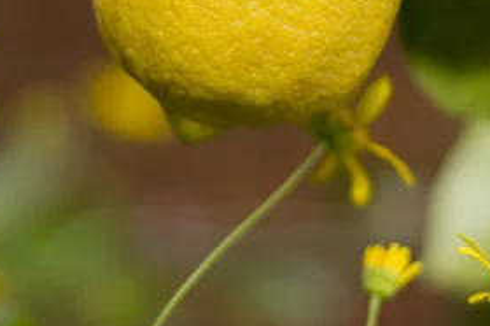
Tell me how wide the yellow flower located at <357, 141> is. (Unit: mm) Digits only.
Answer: 29
